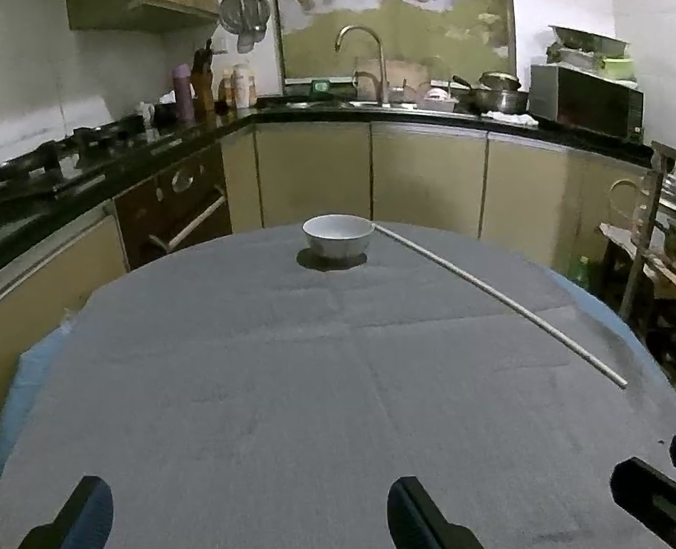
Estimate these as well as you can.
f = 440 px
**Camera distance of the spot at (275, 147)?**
It's 1.59 m away.

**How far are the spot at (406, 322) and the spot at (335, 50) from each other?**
Somewhere around 1.80 m.

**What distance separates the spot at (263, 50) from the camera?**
The camera is 1.93 m from the spot at (263, 50).

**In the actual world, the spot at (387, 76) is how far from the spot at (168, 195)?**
Close to 1.36 m.

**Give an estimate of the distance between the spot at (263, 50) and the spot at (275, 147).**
The distance is about 0.72 m.

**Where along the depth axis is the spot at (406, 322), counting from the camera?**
I'd estimate 0.56 m.

